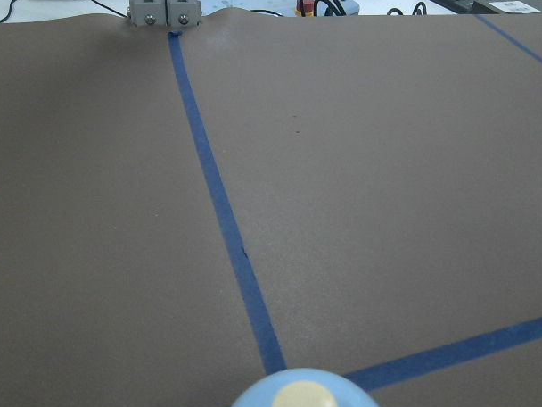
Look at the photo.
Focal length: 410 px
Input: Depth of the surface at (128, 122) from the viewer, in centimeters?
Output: around 30.0 cm
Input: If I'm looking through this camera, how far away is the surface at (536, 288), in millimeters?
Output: around 230 mm
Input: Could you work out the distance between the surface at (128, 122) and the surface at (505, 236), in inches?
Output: around 10.4 in
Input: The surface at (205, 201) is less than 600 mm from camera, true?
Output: yes
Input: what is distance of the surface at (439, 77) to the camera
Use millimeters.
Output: around 398 mm
